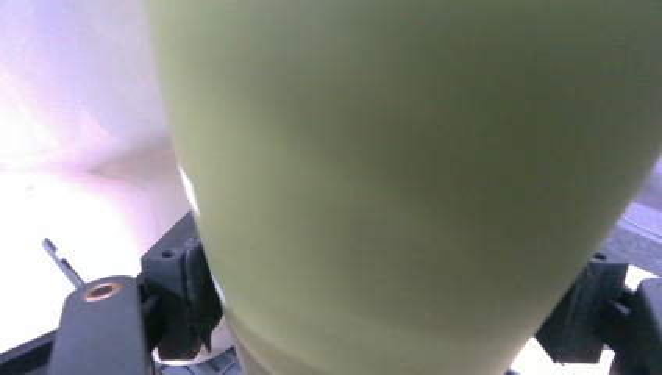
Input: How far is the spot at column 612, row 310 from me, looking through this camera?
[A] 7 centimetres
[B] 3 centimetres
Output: [A] 7 centimetres
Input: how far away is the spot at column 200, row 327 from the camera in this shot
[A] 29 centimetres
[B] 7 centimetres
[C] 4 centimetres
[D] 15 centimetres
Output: [B] 7 centimetres
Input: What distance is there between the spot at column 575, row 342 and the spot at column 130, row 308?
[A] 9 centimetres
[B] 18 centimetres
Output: [A] 9 centimetres
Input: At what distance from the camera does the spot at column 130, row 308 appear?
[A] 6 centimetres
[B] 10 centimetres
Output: [A] 6 centimetres
